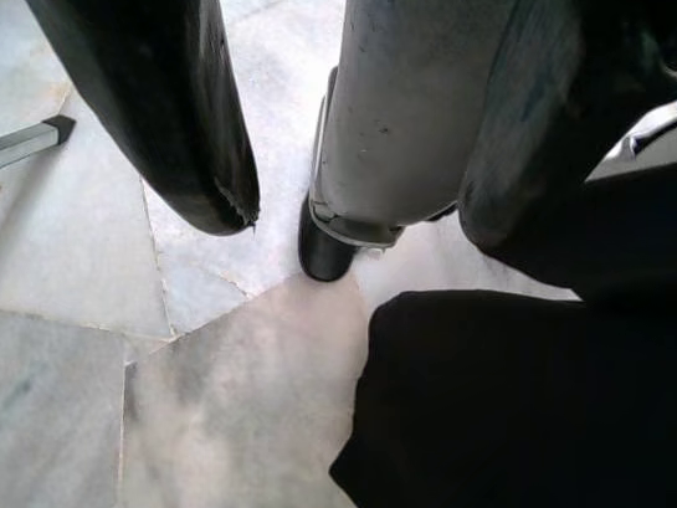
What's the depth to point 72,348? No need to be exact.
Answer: 574 mm
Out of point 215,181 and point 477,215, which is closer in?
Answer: point 215,181
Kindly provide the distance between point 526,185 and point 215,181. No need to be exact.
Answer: 50 mm
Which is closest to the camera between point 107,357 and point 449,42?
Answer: point 449,42
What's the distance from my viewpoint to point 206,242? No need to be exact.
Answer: 599 mm
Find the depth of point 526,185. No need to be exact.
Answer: 79 mm
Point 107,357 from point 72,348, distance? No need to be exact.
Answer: 41 mm
